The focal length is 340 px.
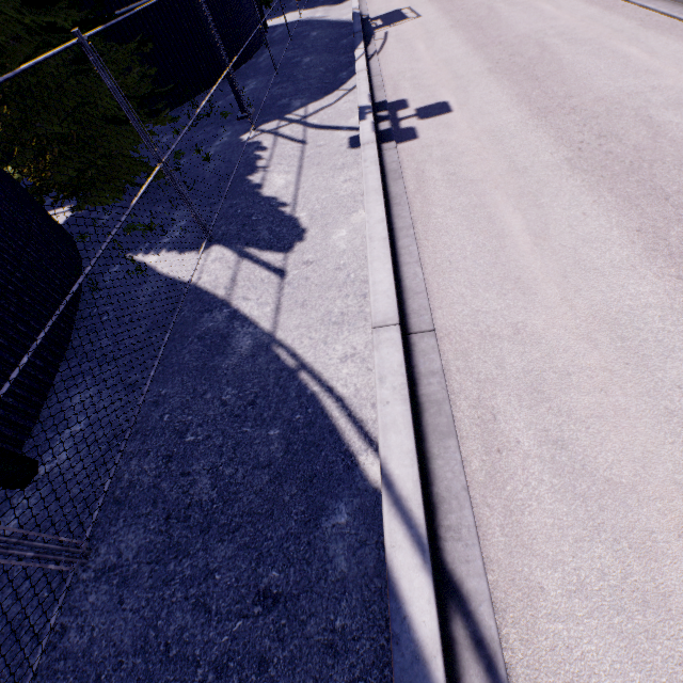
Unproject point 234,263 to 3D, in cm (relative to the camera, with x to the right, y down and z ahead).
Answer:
(-192, -141, 612)

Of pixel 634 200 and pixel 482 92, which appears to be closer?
pixel 634 200

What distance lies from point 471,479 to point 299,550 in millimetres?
1729

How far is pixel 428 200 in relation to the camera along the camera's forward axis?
19.2ft

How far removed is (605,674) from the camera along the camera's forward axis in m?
2.21

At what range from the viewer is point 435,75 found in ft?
30.5

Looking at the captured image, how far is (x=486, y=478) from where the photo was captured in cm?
306

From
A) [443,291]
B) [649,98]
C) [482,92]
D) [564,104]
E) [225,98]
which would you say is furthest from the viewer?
[225,98]

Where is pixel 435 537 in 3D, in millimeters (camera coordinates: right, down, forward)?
(783, 1623, 2830)

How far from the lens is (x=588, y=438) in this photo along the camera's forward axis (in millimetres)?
3057

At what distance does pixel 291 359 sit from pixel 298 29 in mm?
21023

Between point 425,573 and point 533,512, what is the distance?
1.06 meters

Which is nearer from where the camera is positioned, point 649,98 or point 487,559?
point 487,559

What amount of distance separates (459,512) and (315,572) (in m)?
1.42

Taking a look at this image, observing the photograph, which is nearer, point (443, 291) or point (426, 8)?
point (443, 291)

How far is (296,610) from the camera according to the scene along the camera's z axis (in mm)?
2936

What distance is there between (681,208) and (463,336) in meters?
3.36

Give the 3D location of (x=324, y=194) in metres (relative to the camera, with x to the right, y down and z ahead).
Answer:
(-0.35, -3.12, 7.27)

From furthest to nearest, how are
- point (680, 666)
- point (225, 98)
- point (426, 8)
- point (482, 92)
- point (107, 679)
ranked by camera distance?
point (426, 8) → point (225, 98) → point (482, 92) → point (107, 679) → point (680, 666)

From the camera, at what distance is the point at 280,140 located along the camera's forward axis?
9.31m

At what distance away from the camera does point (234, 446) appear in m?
4.07

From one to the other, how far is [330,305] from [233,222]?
3.24 meters

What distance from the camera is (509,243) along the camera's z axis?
4.76 meters
